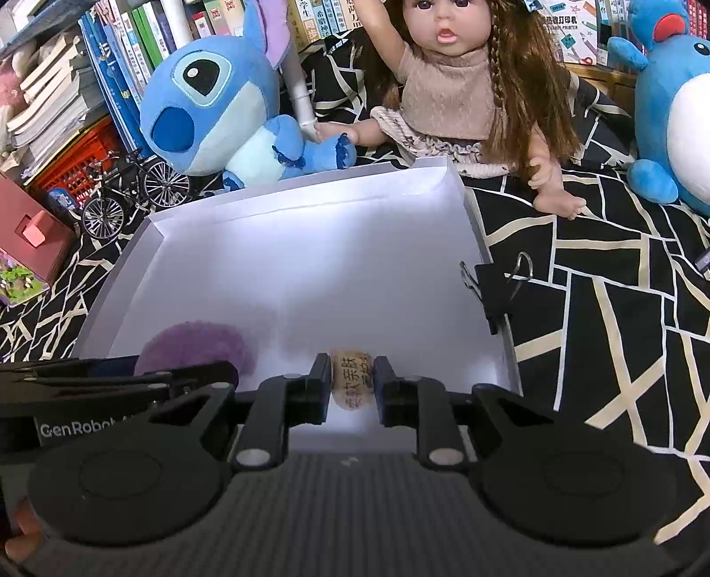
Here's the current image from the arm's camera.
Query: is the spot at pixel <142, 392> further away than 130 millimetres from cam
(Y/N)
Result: N
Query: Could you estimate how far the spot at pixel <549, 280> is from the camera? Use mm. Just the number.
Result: 188
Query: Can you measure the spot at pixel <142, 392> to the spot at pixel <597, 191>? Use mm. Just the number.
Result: 343
